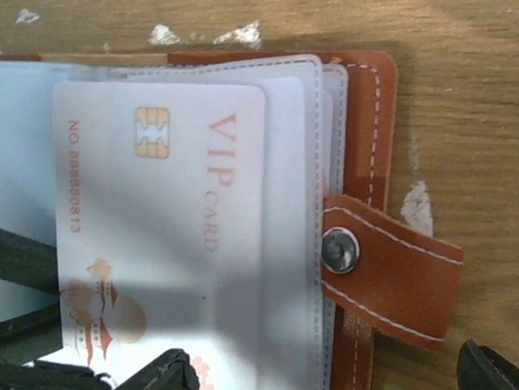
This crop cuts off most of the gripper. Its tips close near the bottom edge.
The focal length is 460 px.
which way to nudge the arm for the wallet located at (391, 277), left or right right
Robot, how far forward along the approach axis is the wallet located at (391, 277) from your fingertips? 0.007 m
